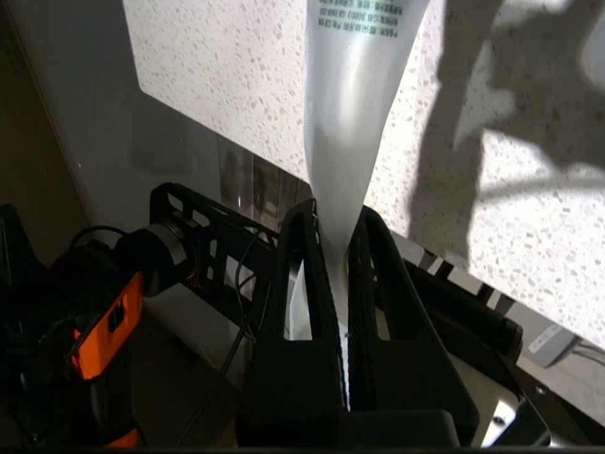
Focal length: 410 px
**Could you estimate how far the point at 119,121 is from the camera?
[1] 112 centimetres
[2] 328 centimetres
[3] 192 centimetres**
1

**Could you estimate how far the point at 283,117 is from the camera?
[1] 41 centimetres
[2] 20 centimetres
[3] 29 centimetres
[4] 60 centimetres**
3

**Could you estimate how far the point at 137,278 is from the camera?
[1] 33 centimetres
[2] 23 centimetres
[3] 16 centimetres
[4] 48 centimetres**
4

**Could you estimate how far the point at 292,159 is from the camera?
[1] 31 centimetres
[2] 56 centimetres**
1

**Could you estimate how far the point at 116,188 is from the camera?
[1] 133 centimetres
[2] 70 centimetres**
1

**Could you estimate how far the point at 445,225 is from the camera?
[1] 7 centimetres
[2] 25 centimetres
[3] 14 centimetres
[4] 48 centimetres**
2

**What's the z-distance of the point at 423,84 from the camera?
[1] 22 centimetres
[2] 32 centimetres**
1

